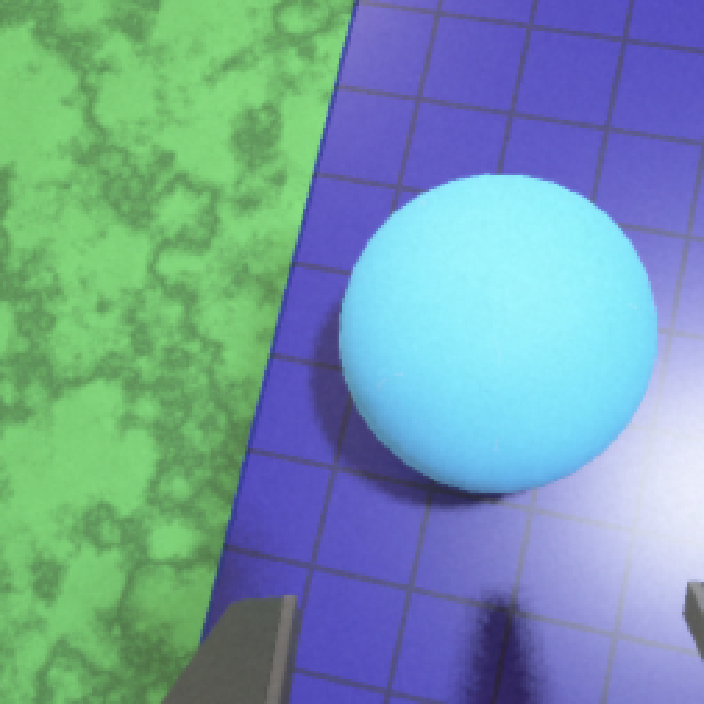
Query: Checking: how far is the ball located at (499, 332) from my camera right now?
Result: The depth is 5.3 inches.
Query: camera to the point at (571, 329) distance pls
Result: Depth: 5.3 inches.
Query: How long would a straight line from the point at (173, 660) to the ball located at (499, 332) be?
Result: Somewhere around 33.2 inches.
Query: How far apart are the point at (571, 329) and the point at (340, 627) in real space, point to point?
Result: I get 3.8 inches.
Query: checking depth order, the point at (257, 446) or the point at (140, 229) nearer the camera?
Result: the point at (257, 446)
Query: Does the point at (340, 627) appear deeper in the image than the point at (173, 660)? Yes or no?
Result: No.
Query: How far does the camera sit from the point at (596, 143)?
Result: It's 8.1 inches away.
